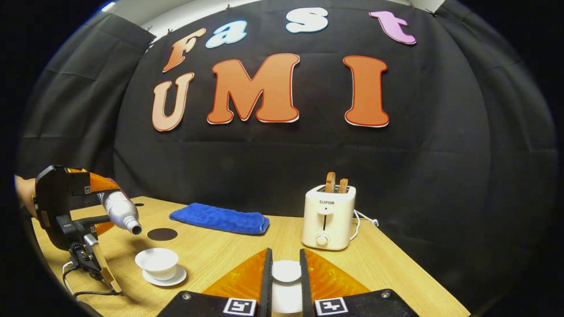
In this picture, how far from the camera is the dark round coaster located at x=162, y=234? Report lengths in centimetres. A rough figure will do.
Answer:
40cm.
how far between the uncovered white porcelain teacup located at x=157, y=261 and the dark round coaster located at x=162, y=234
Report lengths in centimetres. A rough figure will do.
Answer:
26cm.
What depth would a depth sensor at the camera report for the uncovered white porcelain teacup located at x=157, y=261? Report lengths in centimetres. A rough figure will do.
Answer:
19cm.
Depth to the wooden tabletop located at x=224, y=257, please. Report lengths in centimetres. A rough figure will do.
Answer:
34cm.
